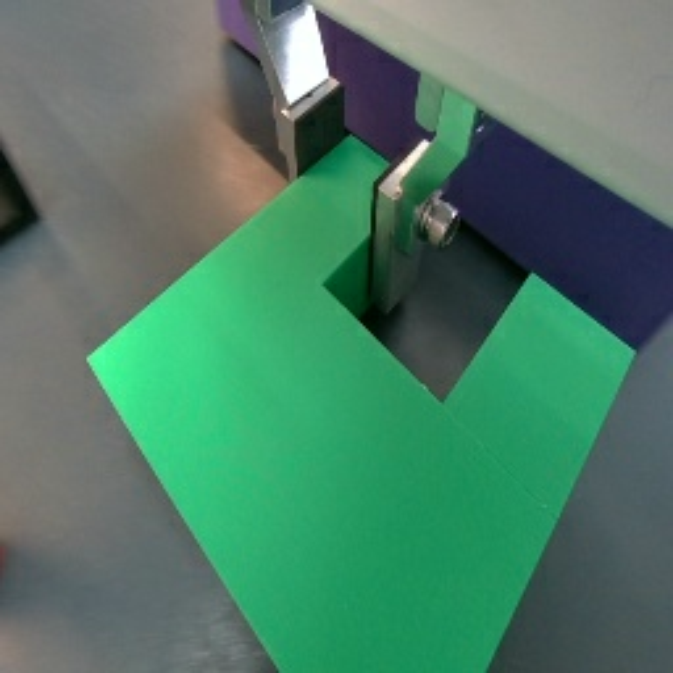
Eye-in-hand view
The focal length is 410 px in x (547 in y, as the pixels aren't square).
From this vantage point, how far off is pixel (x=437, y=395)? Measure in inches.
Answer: 5 in
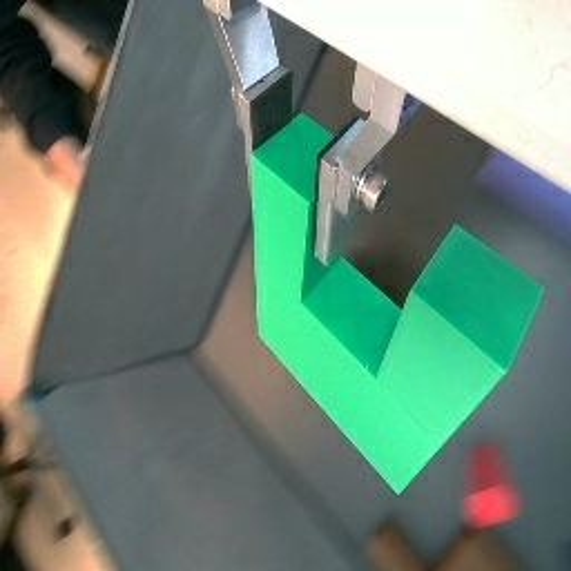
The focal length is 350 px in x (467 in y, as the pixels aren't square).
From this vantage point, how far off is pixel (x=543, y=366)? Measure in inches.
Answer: 13 in
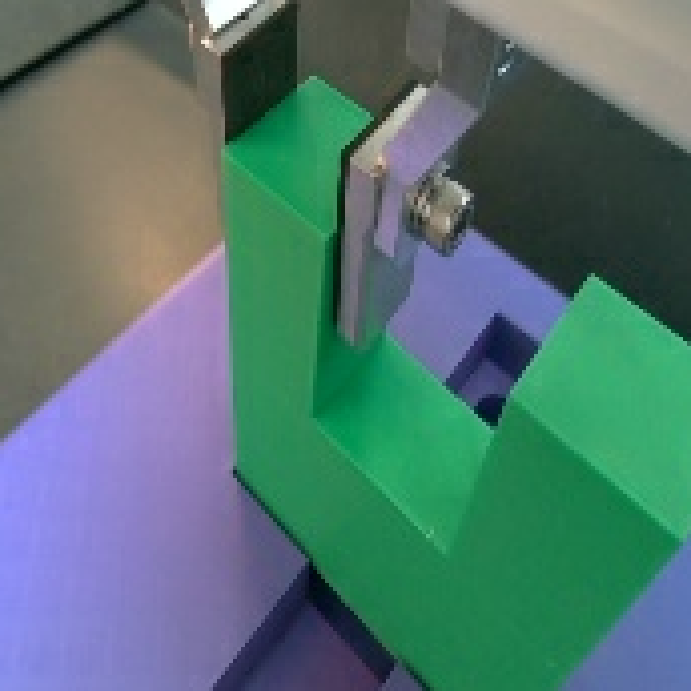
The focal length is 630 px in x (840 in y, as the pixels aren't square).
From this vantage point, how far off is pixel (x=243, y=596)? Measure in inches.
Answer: 7 in
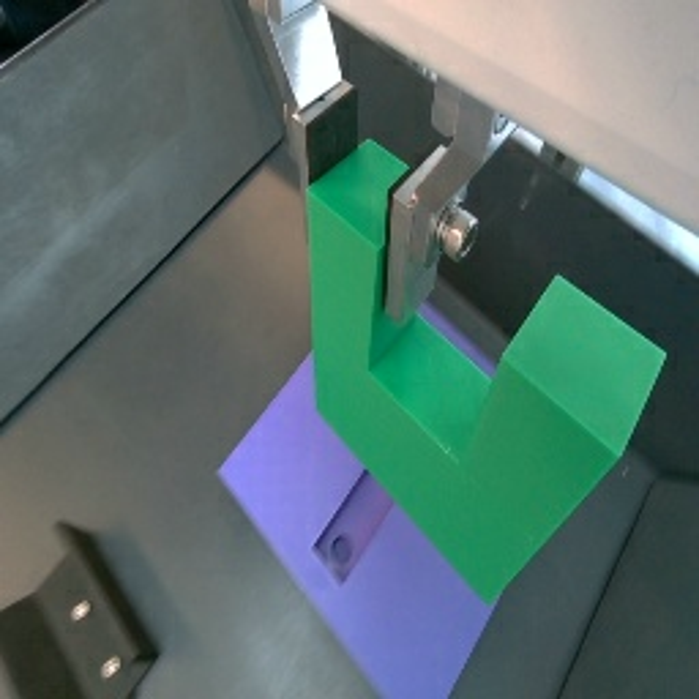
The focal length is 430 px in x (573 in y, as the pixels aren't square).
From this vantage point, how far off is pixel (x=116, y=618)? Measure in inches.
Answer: 14 in
